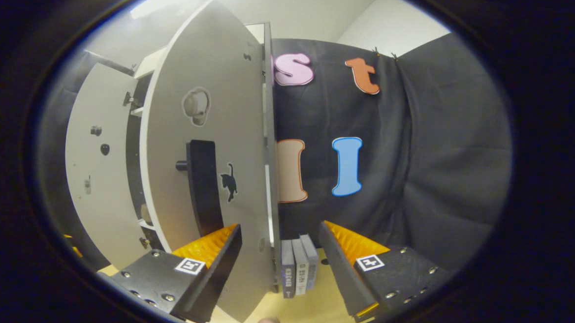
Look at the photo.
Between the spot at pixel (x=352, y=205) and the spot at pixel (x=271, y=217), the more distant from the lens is the spot at pixel (x=352, y=205).
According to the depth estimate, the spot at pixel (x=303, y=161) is 70.5 cm from the camera.
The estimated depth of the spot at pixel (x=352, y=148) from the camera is 71.7 cm.
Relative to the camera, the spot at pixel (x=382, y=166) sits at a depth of 73.0 cm.
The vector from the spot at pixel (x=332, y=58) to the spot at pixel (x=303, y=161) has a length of 67.6 cm.
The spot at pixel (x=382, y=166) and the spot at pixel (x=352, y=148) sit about 21.6 cm from each other.
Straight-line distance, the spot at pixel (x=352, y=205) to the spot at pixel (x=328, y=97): 62.9 cm.
